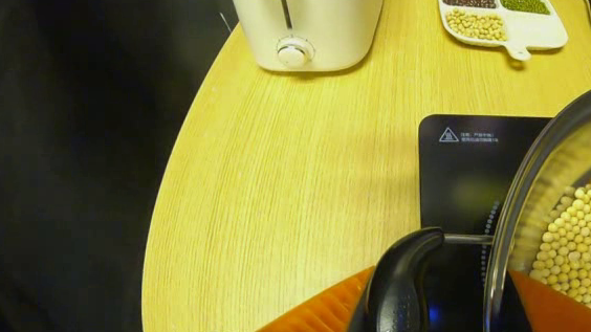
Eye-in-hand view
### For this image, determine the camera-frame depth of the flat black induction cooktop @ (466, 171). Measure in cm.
19.0 centimetres

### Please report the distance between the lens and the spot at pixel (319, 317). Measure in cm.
11.1 centimetres

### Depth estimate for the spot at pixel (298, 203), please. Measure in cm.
26.2 centimetres

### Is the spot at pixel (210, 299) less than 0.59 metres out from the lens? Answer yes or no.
yes

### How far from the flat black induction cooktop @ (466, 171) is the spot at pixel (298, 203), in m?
0.131 metres

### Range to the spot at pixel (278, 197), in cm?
26.9 centimetres

